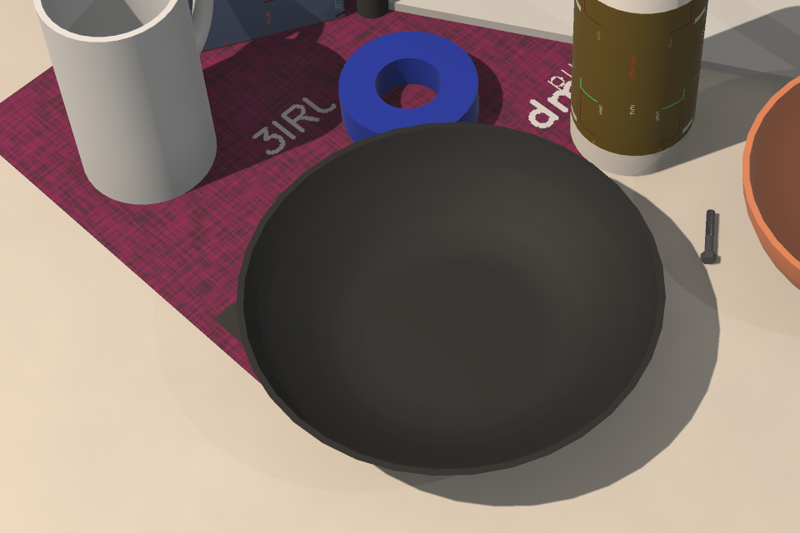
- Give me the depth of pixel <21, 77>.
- 95.4 centimetres
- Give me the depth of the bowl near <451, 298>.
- 85.8 centimetres
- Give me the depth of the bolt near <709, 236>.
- 87.0 centimetres
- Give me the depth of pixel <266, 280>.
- 83.9 centimetres
